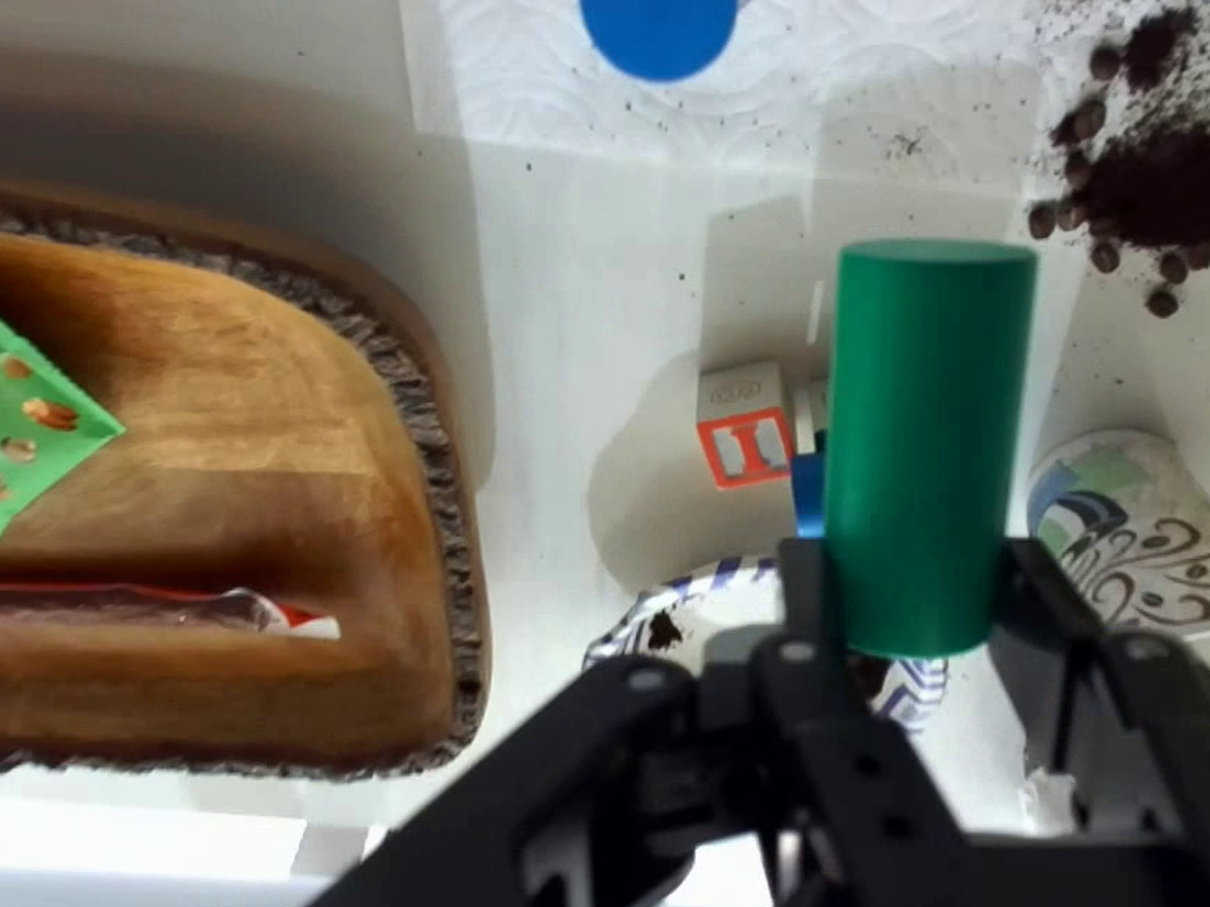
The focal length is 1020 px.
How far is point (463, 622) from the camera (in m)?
0.371
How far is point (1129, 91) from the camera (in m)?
0.297
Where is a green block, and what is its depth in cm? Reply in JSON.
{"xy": [929, 405], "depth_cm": 14.4}
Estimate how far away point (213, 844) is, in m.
0.597
